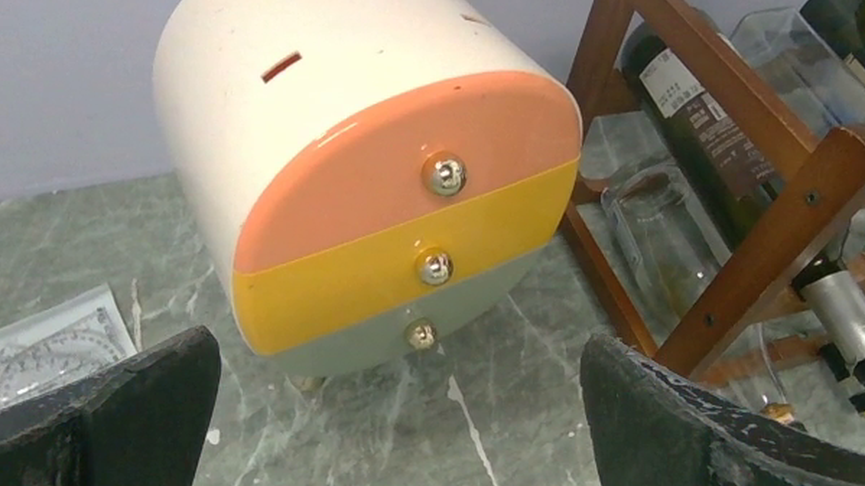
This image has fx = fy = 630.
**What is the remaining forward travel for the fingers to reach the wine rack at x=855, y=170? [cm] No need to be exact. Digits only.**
13

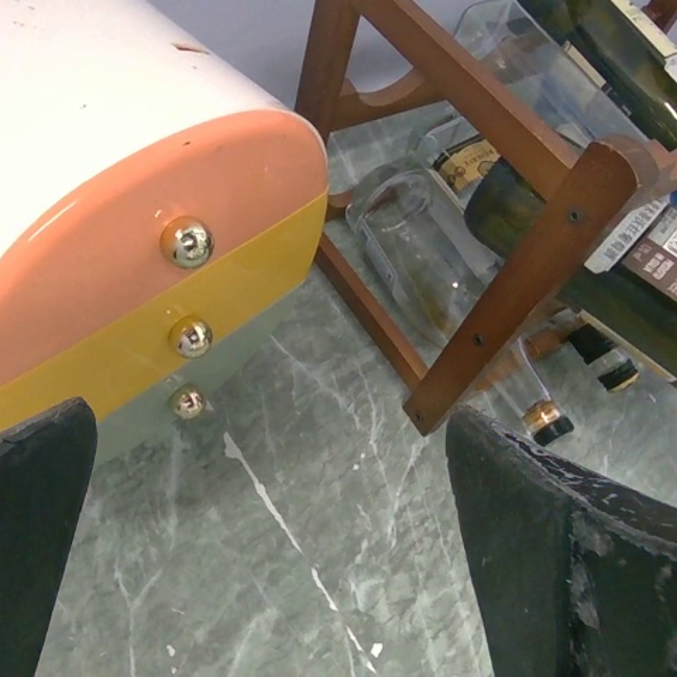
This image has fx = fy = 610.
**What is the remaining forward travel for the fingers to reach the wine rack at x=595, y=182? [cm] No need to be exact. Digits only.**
14

